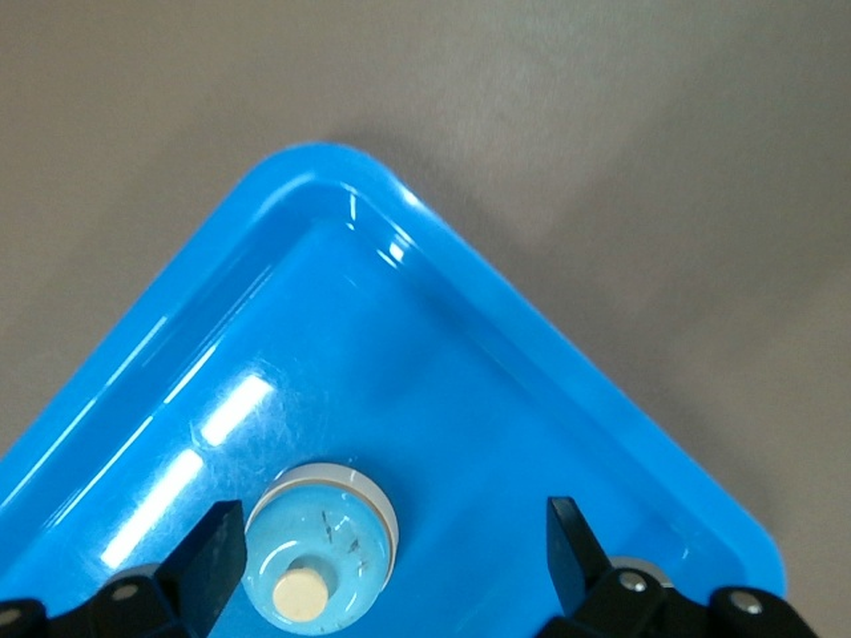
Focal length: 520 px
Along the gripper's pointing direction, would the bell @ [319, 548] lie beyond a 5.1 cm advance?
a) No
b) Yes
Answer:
a)
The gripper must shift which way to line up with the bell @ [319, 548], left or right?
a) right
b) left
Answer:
b)
